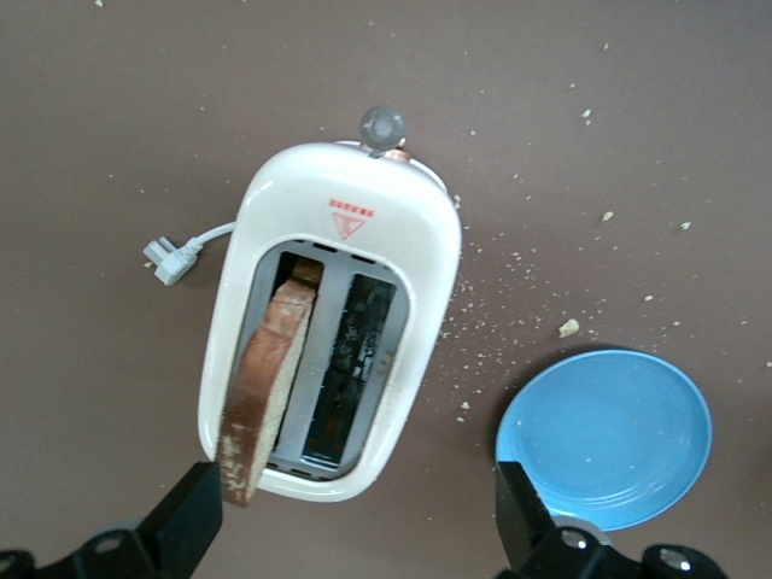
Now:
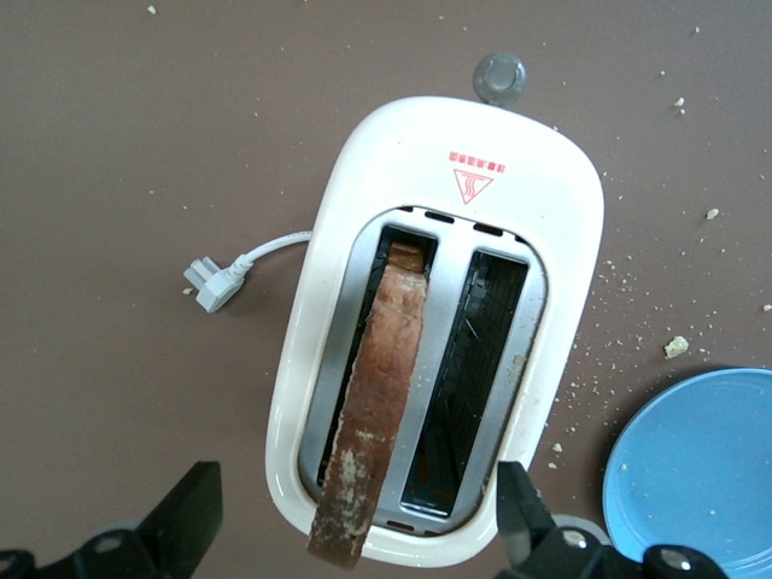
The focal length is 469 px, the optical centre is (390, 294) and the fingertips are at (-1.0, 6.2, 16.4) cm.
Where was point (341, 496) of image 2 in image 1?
[224, 464]
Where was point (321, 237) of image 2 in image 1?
[232, 259]
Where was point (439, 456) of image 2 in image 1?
[333, 422]
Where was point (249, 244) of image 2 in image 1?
[200, 225]
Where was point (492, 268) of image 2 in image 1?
[371, 284]
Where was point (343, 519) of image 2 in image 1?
[227, 478]
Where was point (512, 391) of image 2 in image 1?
[382, 381]
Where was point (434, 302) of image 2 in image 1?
[322, 311]
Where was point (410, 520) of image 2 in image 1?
[308, 469]
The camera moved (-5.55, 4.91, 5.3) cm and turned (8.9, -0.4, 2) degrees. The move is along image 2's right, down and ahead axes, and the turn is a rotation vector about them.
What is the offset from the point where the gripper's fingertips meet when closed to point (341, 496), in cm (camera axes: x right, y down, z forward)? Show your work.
Same point in image 1: (224, 464)
Lens distortion: small
Corrected for the turn = (224, 464) rotated by (-8.9, 0.4, -2) degrees = (223, 558)
Disparity in x = 223 − 341 = -118 px
Pixels from centre = 223 − 390 = -167 px
Depth = (focal length × move right − pixels from centre × move ahead) / disparity = (469 × (-5.55) − (-167) × 5.3) / (-118) = (-2602.95 − (-885.1)) / (-118) = -1717.85 / (-118) = 14.6 cm
Right of the camera = (x − centre x) × depth / focal length = (341 − 390) × 14.6 / 469 = -1.5 cm
Down from the camera = (y − centre y) × depth / focal length = (496 − 294) × 14.6 / 469 = 6.3 cm
From the fingertips = (right, down, depth) − fingertips = (-1.5, 6.3, 14.6) − (-1.0, 6.2, 16.4) = (-0.5, 0.1, -1.8) cm
Would the fingertips close on that exact spot? yes
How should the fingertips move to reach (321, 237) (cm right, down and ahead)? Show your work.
Same point in image 1: (232, 259)
Lens distortion: small
Corrected for the turn = (232, 259) rotated by (-8.9, 0.4, -2) degrees = (236, 337)
Disparity in y = 337 − 237 = 100 px
Pixels from centre = 337 − 294 = 43 px
Depth = (focal length × move down − pixels from centre × move ahead) / disparity = (469 × 4.91 − 43 × 5.3) / 100 = (2302.79 − 227.9) / 100 = 2074.89 / 100 = 20.7 cm
Right of the camera = (x − centre x) × depth / focal length = (321 − 390) × 20.7 / 469 = -3.0 cm
Down from the camera = (y − centre y) × depth / focal length = (237 − 294) × 20.7 / 469 = -2.5 cm
From the fingertips = (right, down, depth) − fingertips = (-3.0, -2.5, 20.7) − (-1.0, 6.2, 16.4) = (-2.0, -8.7, 4.3) cm
Would the fingertips close on that exact spot? no
